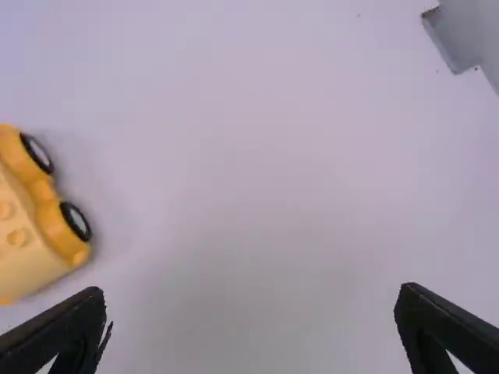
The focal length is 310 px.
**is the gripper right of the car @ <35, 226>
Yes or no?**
yes

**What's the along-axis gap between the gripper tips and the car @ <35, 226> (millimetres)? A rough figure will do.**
62 mm

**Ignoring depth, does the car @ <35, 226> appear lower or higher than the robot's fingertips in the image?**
higher

